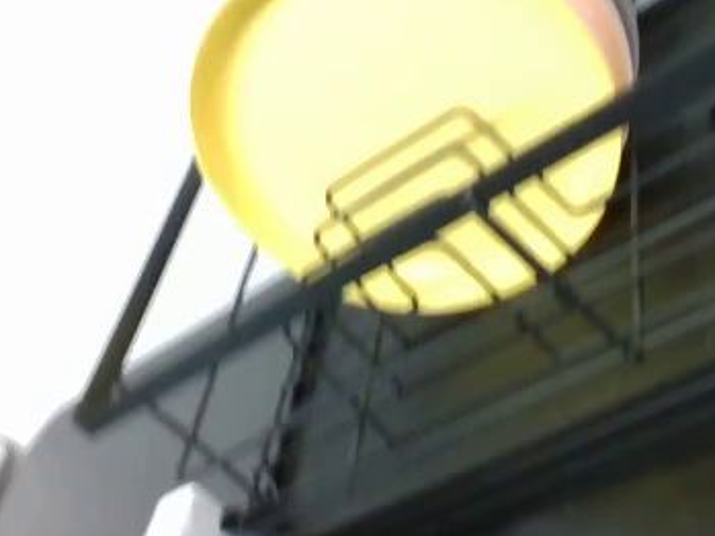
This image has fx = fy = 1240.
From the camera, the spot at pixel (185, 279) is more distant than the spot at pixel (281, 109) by 0.299 meters.
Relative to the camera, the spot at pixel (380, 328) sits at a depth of 0.634 meters.
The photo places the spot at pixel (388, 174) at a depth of 0.575 meters.
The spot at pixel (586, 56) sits 0.521 meters from the camera.
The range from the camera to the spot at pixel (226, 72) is 0.556 meters.
